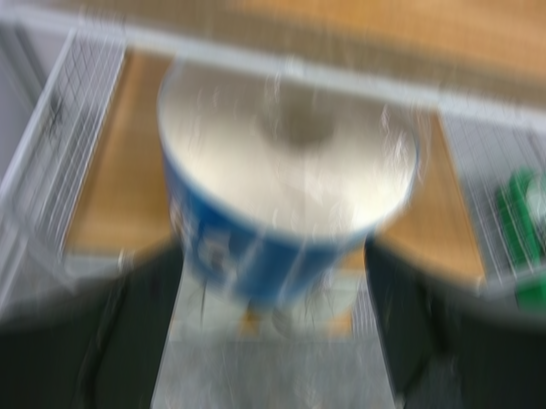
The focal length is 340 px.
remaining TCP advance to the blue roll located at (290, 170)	0.7 centimeters
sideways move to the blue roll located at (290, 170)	0.6 centimeters to the right
